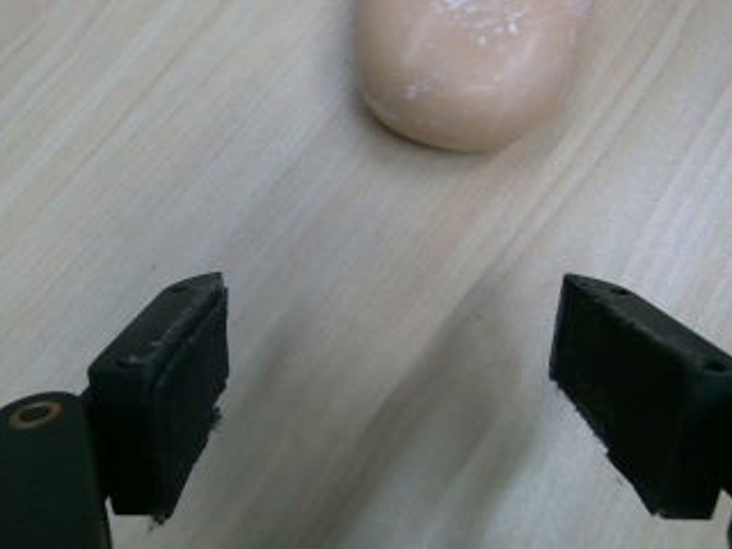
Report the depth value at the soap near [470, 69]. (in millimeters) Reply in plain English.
I'd estimate 111 mm.
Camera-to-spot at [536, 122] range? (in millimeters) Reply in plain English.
I'd estimate 118 mm.
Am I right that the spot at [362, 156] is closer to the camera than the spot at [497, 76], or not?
no
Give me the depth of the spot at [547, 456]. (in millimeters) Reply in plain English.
Looks like 120 mm.
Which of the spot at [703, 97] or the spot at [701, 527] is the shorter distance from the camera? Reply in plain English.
The spot at [701, 527], I think.
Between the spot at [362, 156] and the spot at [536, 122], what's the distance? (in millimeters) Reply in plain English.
44 mm or so.
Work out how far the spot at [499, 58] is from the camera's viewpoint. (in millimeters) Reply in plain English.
It's roughly 111 mm from the lens.
